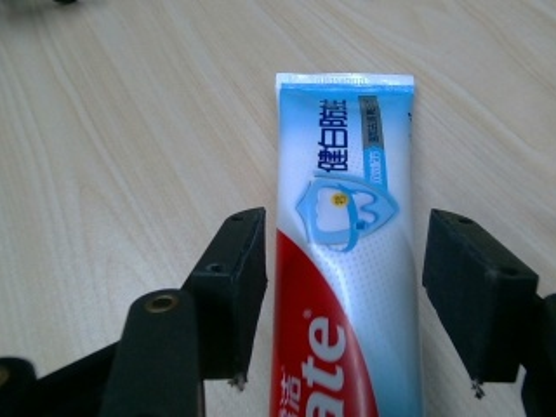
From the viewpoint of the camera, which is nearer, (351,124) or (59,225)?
(351,124)

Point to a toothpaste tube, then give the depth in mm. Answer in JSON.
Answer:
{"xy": [344, 174], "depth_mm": 124}

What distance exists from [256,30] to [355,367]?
168mm

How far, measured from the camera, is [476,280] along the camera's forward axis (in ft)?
0.229

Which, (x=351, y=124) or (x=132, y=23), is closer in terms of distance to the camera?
(x=351, y=124)

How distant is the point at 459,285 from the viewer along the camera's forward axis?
0.077 metres

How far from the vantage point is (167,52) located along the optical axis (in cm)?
19.9

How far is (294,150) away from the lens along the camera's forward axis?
0.439 ft

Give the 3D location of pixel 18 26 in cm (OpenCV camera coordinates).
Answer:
(-15.0, -10.6, 23.1)

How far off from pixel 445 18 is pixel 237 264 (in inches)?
6.70

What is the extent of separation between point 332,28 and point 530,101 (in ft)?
0.320

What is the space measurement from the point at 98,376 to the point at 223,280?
0.025 m

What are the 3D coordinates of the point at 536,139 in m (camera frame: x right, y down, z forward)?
(0.102, -0.027, 0.141)

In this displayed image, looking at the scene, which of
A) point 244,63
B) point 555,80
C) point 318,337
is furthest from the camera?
point 244,63

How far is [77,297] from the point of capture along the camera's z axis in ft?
0.488

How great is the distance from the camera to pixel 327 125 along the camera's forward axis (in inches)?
5.45

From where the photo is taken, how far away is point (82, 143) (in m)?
0.182

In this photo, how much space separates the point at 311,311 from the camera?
10.3cm
